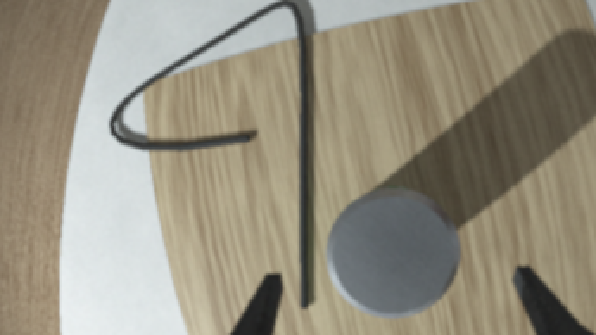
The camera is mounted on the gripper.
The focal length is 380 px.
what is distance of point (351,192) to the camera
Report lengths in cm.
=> 30.0 centimeters
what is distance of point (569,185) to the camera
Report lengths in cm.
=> 25.7 centimeters
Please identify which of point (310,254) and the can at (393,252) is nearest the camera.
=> the can at (393,252)
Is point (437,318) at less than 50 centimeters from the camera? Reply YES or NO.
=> YES
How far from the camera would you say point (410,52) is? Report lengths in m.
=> 0.293 meters
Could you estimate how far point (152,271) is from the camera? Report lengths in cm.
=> 34.4 centimeters
